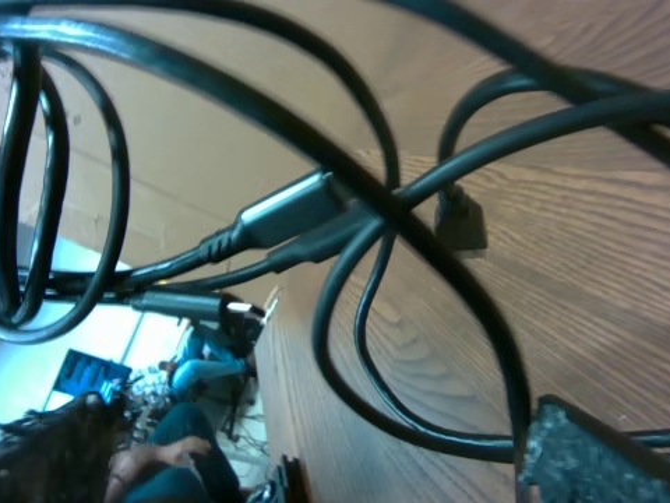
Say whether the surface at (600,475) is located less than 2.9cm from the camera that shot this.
No

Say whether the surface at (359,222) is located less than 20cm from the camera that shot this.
Yes

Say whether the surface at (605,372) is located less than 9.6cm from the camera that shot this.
No

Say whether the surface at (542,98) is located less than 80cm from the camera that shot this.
Yes

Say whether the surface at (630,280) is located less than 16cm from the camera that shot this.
No

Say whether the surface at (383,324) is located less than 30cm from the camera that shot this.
No

